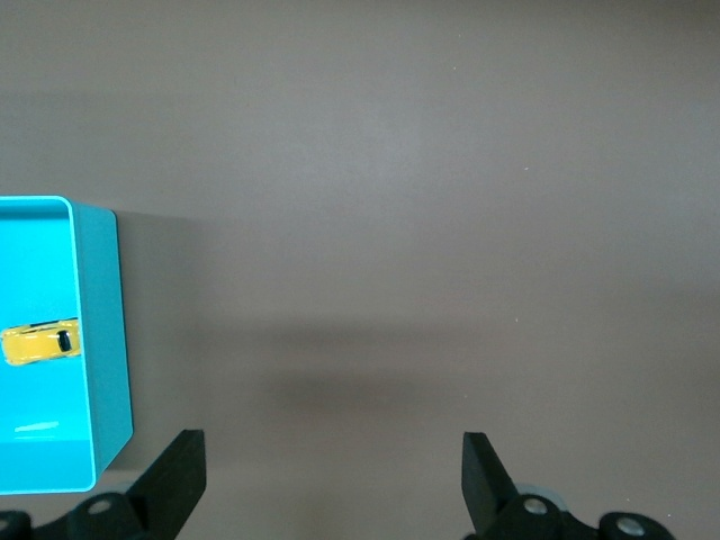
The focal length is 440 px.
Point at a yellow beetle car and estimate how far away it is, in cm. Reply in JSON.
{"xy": [28, 343], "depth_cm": 52.3}
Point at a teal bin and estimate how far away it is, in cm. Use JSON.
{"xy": [65, 419], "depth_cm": 57.4}
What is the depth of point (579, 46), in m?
0.53
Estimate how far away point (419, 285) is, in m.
0.56
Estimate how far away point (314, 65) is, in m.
0.52
